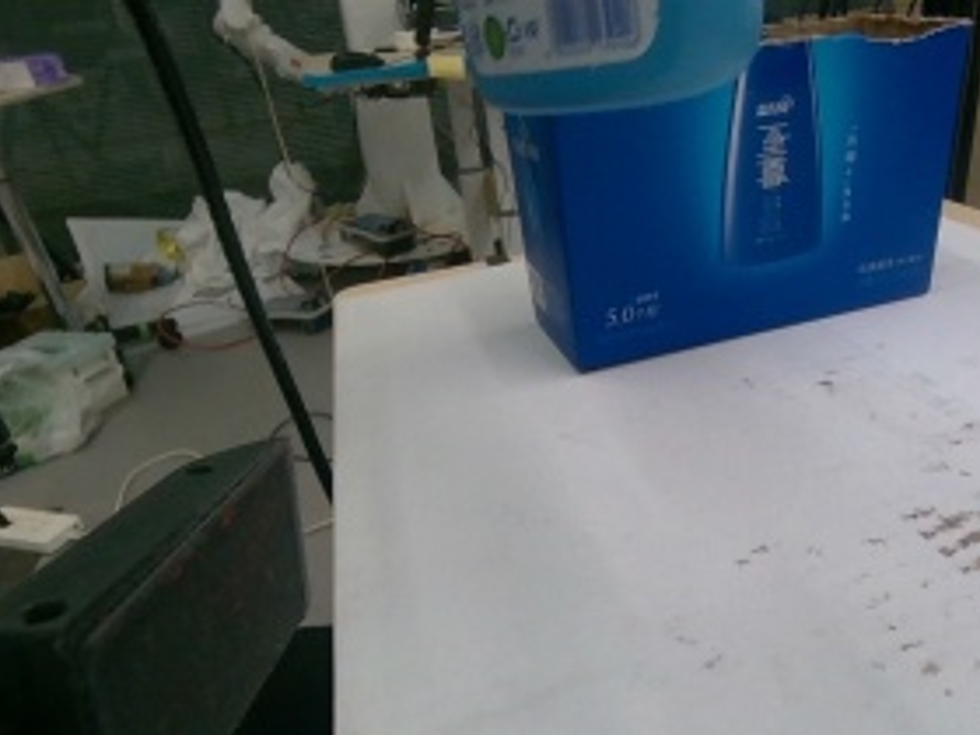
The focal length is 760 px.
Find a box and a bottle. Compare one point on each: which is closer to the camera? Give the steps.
Box: at (733, 208), depth: about 42.8 cm
Bottle: at (561, 54), depth: about 17.4 cm
Compare the depths: 17.4 < 42.8
Closer to the camera: bottle
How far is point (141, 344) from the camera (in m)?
2.518
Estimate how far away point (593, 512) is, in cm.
33.1
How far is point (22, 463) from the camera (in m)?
1.859
